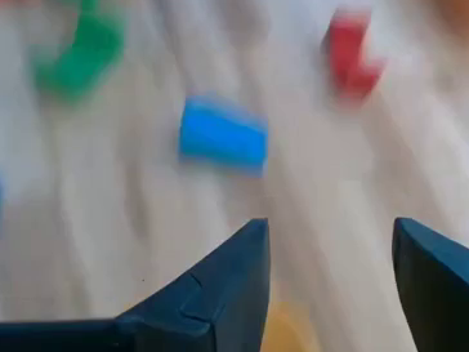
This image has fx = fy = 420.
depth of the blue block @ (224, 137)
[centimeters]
~28.7 centimeters

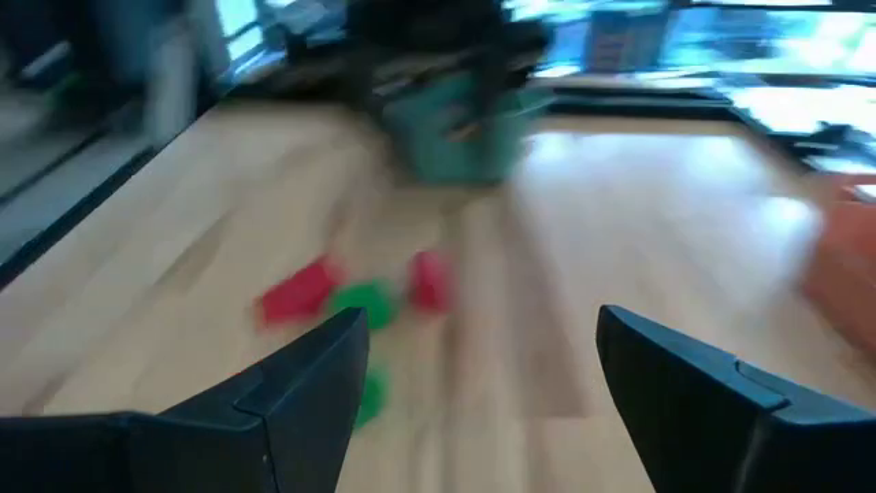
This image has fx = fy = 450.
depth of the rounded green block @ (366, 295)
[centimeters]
~30.0 centimeters

